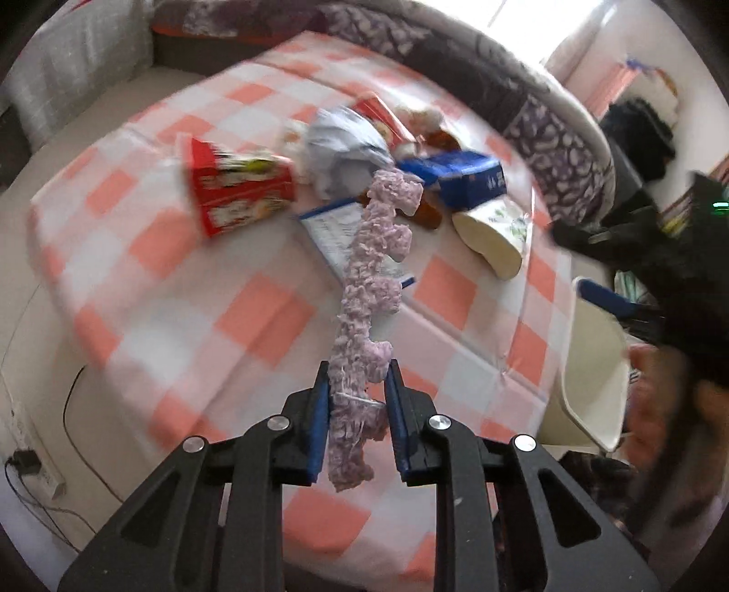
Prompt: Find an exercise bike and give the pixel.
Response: I can't tell, because I don't see any exercise bike.

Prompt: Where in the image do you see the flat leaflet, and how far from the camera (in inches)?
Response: (333, 227), 9.0 in

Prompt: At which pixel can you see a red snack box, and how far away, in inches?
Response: (236, 191), 7.6 in

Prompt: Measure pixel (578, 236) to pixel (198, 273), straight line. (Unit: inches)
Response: The straight-line distance between pixel (578, 236) and pixel (198, 273) is 10.5 in.

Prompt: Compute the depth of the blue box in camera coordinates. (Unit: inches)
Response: Seen from the camera, the blue box lies at a depth of 10.5 in.

